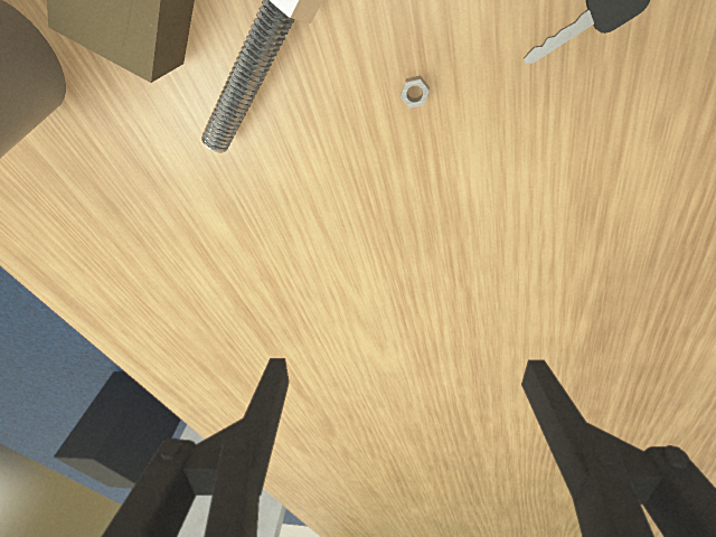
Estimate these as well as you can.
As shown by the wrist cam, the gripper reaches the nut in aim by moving up.
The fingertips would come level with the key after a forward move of 11.4 cm.
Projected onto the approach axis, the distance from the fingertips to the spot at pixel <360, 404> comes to 21.2 cm.
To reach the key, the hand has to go right.
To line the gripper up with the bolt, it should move 6.9 cm to the left and 7.9 cm up.
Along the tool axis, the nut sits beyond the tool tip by 12.8 cm.
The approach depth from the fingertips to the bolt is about 12.1 cm.
